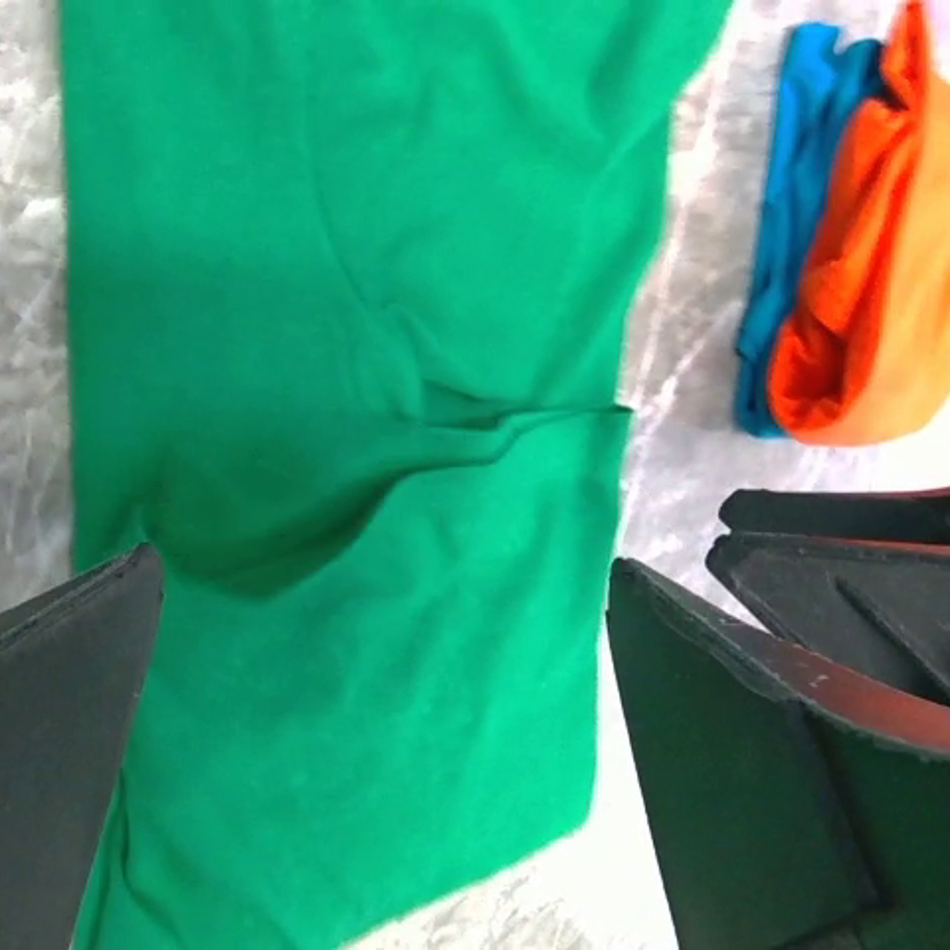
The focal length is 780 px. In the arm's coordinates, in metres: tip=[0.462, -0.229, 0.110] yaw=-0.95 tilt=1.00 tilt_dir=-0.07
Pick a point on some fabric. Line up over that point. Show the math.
Fabric: pixel (365, 222)
Going straight down, the gripper lands at: (177, 504)
Error right in the image ≈ 0.059 m
Error up in the image ≈ 0.078 m
Image right, in the arm's axes = (cos(yaw), sin(yaw)) = (cos(-0.95), sin(-0.95)) = (0.582, -0.813)
Image up, in the arm's axes = (-sin(yaw), cos(yaw)) = (0.813, 0.582)
Move = error right * image right + error up * image up = 0.059 * (0.582, -0.813) + 0.078 * (0.813, 0.582) = (0.098, -0.003) m
Target = tip + move = (0.462, -0.229) + (0.098, -0.003) = (0.560, -0.232) m
Length of the move = sqrt(0.098^2 + (-0.003)^2) = 0.098 m
Lined up already (within 0.02 m)? 0.098 >= 0.02, so no
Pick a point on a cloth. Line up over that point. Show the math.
Cloth: pixel (826, 80)
Going straight down, the gripper lands at: (177, 504)
Error right in the image ≈ 0.356 m
Error up in the image ≈ 0.182 m
Image right, in the arm's axes = (cos(yaw), sin(yaw)) = (cos(-0.95), sin(-0.95)) = (0.582, -0.813)
Image up, in the arm's axes = (-sin(yaw), cos(yaw)) = (0.813, 0.582)
Move = error right * image right + error up * image up = 0.356 * (0.582, -0.813) + 0.182 * (0.813, 0.582) = (0.355, -0.184) m
Target = tip + move = (0.462, -0.229) + (0.355, -0.184) = (0.817, -0.413) m
Length of the move = sqrt(0.355^2 + (-0.184)^2) = 0.400 m
Lined up already (within 0.02 m)? 0.400 >= 0.02, so no
